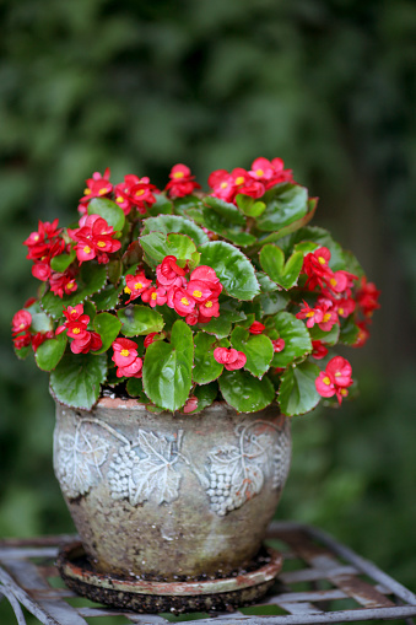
1. How far does the camera sit from the red flower at (93, 238)? [cm]
about 81.1 cm
2. Let me know the depth of the stone pot at (169, 484). [cm]
about 80.9 cm
3. How far does the pot saucer lie from the point of view of this shot? [cm]
about 81.6 cm
4. What's the range from the camera to the green leaf at (169, 368)? [cm]
about 79.7 cm
5. Kindly provide the distance between the green leaf at (169, 368) and the begonia plant at (194, 295). [cm]
about 6.4 cm
6. Please tell me the depth of the begonia plant as seen from the camera. [cm]
about 77.8 cm
7. In this picture, how far from the camera is the spot at (236, 380)? [cm]
about 81.4 cm
